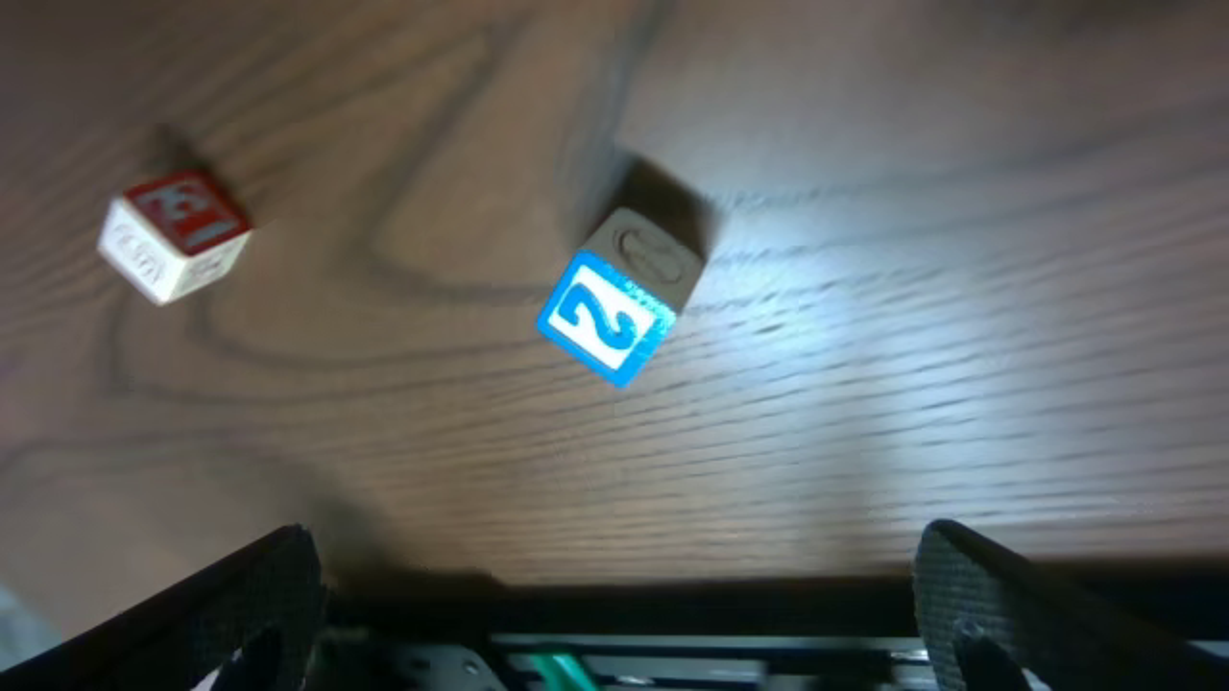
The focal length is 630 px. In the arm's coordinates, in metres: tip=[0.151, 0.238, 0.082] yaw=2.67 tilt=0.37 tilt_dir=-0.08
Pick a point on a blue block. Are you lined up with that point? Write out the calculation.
Blue block: at (607, 323)
Spot straight below the gripper: (732, 289)
Error right in the image: about -0.025 m
Error up in the image: about 0.001 m
Image right, in the arm's axes = (cos(yaw), sin(yaw)) = (cos(2.67), sin(2.67)) = (-0.891, 0.454)
Image up, in the arm's axes = (-sin(yaw), cos(yaw)) = (-0.454, -0.891)
Move = error right * image right + error up * image up = -0.025 * (-0.891, 0.454) + 0.001 * (-0.454, -0.891) = (0.022, -0.012) m
New position = tip + move = (0.151, 0.238) + (0.022, -0.012) = (0.173, 0.226) m
Distance to move = sqrt(0.022^2 + (-0.012)^2) = 0.025 m
Lined up (within 0.02 m)? 0.025 >= 0.02, so no
